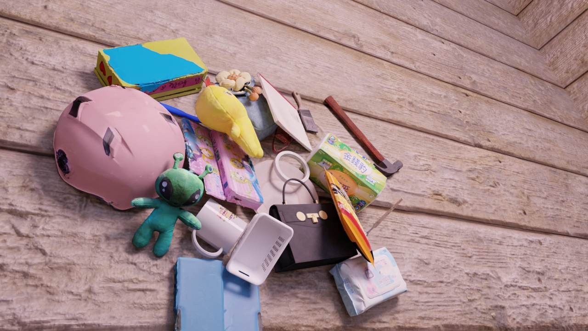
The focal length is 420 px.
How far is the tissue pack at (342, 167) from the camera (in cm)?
108.4
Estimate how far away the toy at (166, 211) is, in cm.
76.9
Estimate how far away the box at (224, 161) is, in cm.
89.6
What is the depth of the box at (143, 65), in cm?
97.1
